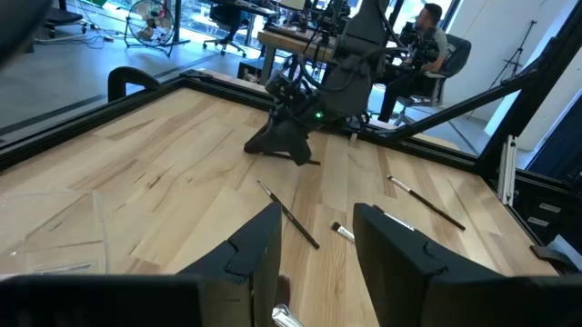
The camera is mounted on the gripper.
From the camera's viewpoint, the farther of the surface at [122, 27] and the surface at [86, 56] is the surface at [122, 27].
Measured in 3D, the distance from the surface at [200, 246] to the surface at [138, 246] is 2.3 inches.
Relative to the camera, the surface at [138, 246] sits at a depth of 11.4 inches.
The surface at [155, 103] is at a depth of 22.8 inches.
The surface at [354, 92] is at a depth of 15.1 inches.
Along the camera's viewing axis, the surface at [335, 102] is 15.1 inches out.
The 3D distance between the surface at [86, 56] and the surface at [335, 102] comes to 142.2 inches.
